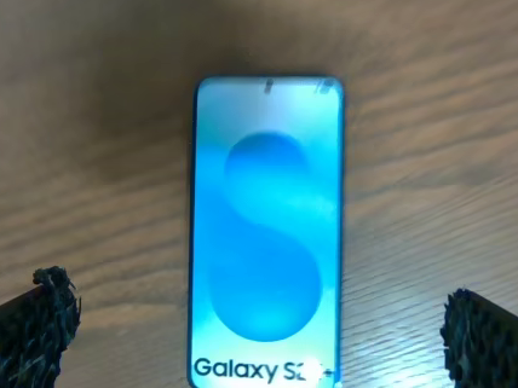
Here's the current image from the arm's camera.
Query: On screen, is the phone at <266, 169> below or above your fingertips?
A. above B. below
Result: A. above
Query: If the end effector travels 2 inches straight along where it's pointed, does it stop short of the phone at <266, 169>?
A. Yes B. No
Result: A. Yes
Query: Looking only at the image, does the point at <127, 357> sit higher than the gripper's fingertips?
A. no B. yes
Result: A. no
